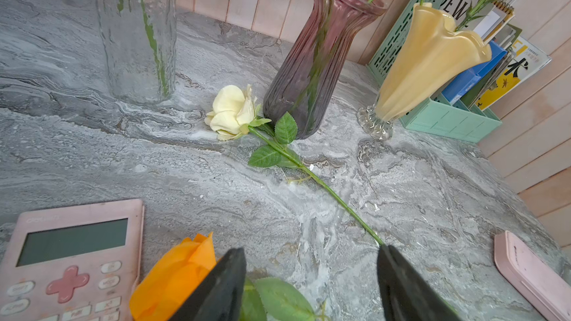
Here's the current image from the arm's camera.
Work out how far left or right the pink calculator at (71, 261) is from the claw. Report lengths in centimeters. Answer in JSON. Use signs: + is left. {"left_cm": 18.1}
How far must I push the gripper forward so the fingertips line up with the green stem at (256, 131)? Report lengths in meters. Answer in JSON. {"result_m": 0.220}
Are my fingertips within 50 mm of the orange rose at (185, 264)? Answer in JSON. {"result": false}
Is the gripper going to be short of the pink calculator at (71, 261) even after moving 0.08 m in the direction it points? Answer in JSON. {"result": false}
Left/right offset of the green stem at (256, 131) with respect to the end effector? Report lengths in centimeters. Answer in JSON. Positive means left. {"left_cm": 7.9}
